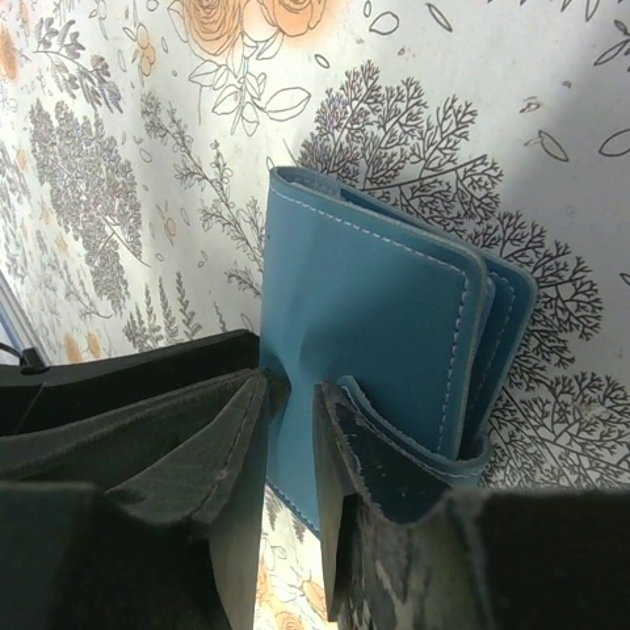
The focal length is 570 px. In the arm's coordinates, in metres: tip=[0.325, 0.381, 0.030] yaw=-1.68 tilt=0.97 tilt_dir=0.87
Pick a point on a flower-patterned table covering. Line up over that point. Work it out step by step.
Flower-patterned table covering: pixel (607, 134)
Spot straight below the gripper: (361, 362)
Offset right in the image ≈ 0.057 m
Offset up in the image ≈ 0.066 m
Image right, in the arm's axes = (cos(yaw), sin(yaw)) = (cos(-1.68), sin(-1.68)) = (-0.109, -0.994)
Image up, in the arm's axes = (-sin(yaw), cos(yaw)) = (0.994, -0.109)
Move = offset right × image right + offset up × image up = 0.057 × (-0.109, -0.994) + 0.066 × (0.994, -0.109) = (0.059, -0.064) m
New position = tip + move = (0.325, 0.381) + (0.059, -0.064) = (0.384, 0.317) m
Distance to move = √(0.059² + (-0.064)²) = 0.087 m
Lined up already (within 0.02 m)? 0.087 ≥ 0.02, so no
